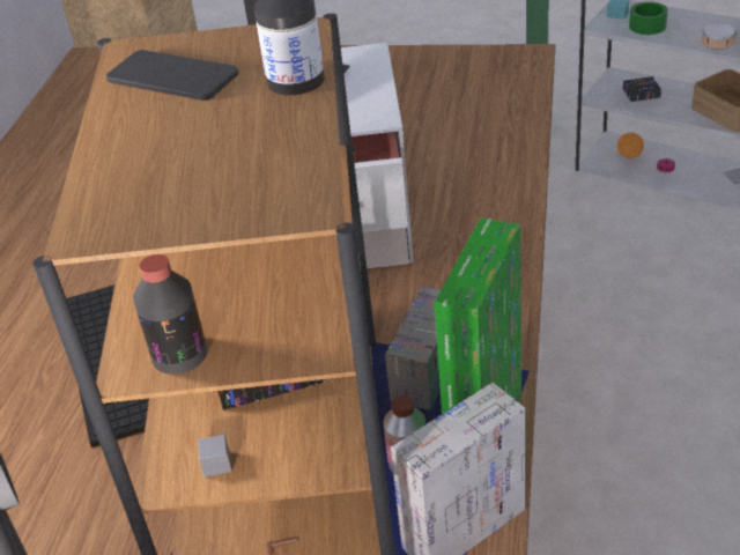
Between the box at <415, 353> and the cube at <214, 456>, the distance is 39 cm.
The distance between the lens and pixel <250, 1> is 159 cm.
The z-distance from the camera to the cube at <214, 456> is 126 cm.
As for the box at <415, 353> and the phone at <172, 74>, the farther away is the box.
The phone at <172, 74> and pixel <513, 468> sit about 64 cm from each other.
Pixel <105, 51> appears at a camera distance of 134 cm.
